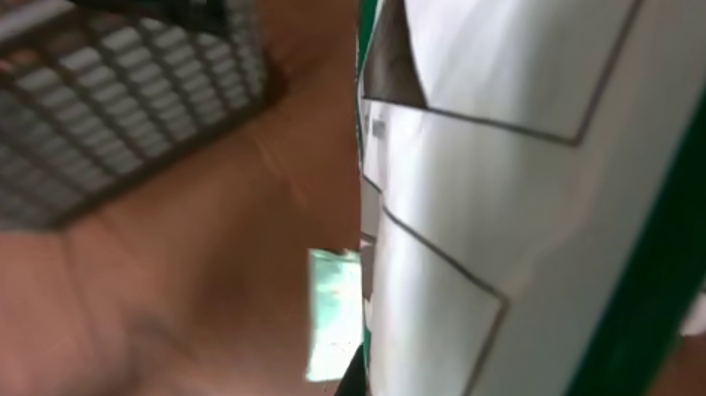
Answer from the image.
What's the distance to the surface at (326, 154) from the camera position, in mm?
614 mm
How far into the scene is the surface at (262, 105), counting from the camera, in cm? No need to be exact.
65 cm
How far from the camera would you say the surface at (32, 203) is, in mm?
534 mm
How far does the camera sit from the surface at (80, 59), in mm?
422 mm
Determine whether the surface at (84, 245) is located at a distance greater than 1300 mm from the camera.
No
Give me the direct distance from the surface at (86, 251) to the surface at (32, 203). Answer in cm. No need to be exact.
8 cm
